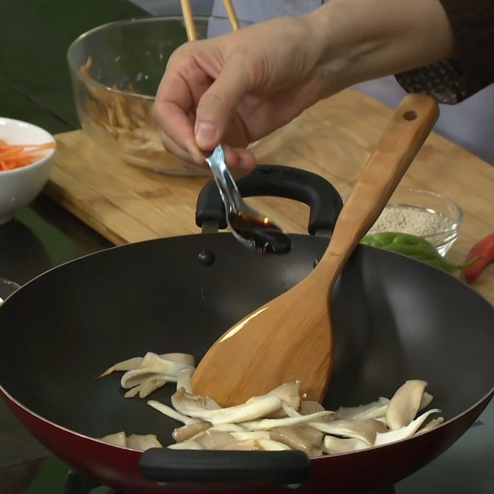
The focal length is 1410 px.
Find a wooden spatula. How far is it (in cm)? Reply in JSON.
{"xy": [308, 304], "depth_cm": 109.2}
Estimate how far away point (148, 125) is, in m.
1.493
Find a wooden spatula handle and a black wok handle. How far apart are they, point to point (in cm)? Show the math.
Wooden spatula handle: pixel (383, 170), depth ≈ 114.2 cm
Black wok handle: pixel (225, 466), depth ≈ 86.0 cm
Offset across the image ≈ 23.1 cm
Depth offset = 114.2 - 86.0 = 28.2 cm
Total distance = √(offset across the image² + depth offset²) = √(23.1² + 28.2²) = 36.5 cm
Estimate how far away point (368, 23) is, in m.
1.308
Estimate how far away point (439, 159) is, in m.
1.551
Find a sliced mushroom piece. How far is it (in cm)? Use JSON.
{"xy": [222, 414], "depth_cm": 104.6}
